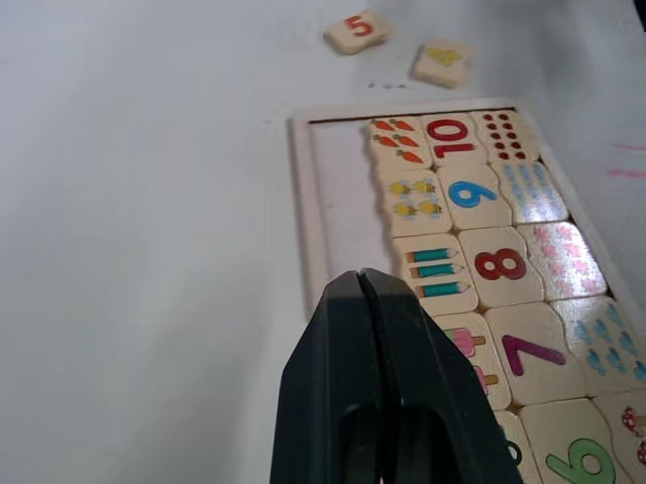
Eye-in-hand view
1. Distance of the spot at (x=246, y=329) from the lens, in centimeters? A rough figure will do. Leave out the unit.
15
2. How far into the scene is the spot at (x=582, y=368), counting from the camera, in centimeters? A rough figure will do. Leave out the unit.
14
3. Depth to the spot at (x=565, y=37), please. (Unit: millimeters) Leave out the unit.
258
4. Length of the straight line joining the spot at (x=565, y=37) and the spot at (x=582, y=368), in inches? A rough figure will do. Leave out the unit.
9
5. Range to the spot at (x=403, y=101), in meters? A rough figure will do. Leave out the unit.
0.22
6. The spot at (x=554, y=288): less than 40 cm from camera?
Yep.
